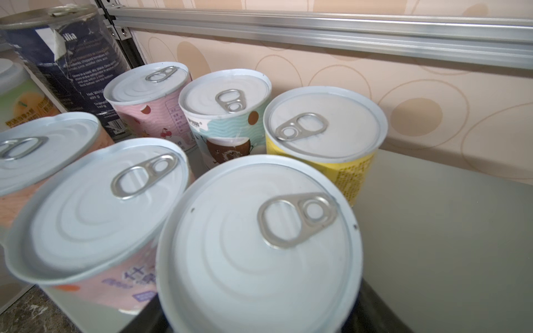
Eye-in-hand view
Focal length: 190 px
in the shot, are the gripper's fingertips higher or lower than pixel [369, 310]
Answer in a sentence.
In the shot, the gripper's fingertips appear higher than pixel [369, 310].
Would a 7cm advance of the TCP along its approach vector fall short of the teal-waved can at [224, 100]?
yes
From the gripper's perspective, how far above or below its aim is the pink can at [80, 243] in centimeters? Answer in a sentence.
The up/down move of the end effector in its own frame that lines it up with the pink can at [80, 243] is 2.8cm up.
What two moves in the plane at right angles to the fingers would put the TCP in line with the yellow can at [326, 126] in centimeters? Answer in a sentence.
The horizontal and vertical correction to target the yellow can at [326, 126] is 3.8cm right and 5.6cm up.
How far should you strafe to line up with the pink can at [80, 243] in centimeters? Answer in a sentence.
The lateral move that lines the hand up with the pink can at [80, 243] is 7.2cm left.
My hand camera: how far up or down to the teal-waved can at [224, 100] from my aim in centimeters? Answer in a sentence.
In gripper coordinates, the vertical delta from the gripper's pointing axis to the teal-waved can at [224, 100] is 6.4cm up.
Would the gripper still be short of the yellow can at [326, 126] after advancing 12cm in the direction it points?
no
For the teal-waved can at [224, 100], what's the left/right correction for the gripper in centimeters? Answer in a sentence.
Compared with the fingertips, the teal-waved can at [224, 100] sits off to the side by 3.0cm left.
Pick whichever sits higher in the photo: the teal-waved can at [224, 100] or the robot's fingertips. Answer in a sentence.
In the photo, the teal-waved can at [224, 100] appears higher than the robot's fingertips.
